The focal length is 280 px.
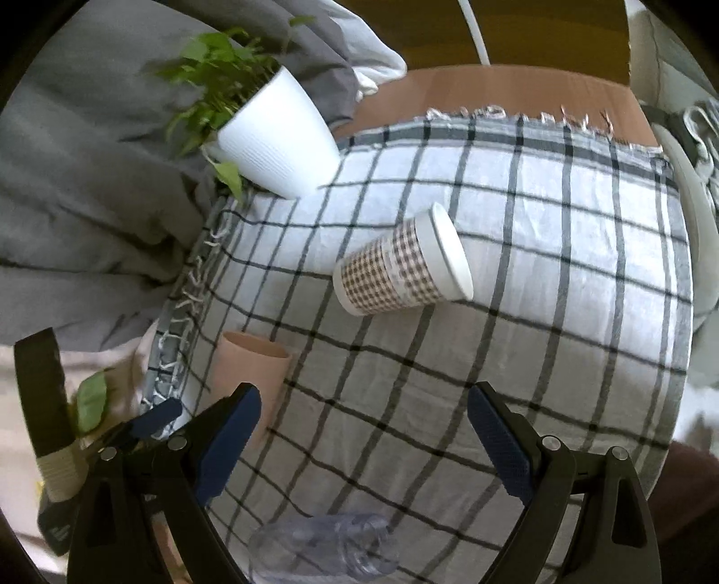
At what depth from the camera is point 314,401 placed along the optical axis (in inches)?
9.77

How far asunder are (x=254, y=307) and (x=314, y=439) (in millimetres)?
178

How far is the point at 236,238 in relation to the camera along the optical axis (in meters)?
0.394

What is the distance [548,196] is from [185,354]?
0.525 metres

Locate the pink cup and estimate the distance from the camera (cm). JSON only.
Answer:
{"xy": [250, 369], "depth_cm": 22.2}

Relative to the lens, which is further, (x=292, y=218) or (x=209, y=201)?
(x=209, y=201)

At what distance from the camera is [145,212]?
26.8cm

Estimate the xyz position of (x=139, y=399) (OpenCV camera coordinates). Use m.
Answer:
(-0.393, 0.158, 0.344)

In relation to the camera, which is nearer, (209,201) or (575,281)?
(575,281)

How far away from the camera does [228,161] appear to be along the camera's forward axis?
0.256 metres

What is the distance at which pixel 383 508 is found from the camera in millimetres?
188

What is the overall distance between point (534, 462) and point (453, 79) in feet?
1.575

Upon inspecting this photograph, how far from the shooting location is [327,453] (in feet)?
0.740

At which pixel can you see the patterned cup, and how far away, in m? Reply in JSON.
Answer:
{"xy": [400, 265], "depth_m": 0.179}

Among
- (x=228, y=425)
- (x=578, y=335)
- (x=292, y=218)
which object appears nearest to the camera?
(x=228, y=425)

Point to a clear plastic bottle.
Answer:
(324,550)

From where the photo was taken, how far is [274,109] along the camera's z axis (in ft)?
0.722

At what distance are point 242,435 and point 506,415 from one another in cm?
9.5

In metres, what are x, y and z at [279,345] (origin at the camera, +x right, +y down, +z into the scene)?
(-0.089, 0.039, 0.282)

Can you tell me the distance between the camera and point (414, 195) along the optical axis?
10.32 inches
